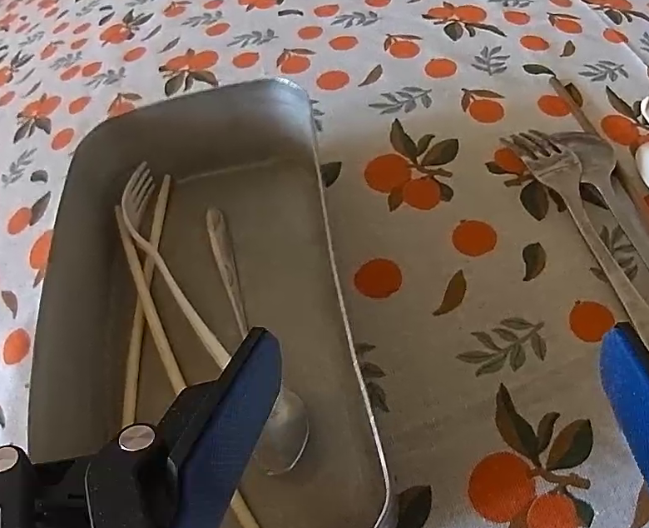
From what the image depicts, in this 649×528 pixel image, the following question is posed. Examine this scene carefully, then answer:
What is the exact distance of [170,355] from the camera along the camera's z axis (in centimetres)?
21.5

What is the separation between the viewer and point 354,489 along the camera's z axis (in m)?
0.180

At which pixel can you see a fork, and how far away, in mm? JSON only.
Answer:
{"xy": [141, 181], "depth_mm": 264}

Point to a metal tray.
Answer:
[321, 216]

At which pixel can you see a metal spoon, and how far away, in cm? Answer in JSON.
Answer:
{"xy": [284, 431], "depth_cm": 19.5}

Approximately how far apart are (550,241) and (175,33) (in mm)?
338

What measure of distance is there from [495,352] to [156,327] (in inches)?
5.78

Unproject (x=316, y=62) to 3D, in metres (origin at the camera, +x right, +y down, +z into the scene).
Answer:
(-0.009, -0.134, 0.329)

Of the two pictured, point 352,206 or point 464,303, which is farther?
point 352,206

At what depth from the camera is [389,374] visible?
0.665 ft

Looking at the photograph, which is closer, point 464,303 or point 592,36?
point 464,303

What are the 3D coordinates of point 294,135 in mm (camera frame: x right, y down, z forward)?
(-16, -65, 257)

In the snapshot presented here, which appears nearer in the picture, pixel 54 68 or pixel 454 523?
pixel 454 523

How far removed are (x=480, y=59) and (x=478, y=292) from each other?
17.7cm

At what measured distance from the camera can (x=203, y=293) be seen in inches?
9.30

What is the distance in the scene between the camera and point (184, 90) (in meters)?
0.335

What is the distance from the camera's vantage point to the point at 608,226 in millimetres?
222

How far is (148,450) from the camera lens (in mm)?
82

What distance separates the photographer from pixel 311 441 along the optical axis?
0.192 metres

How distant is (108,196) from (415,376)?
17.6 centimetres
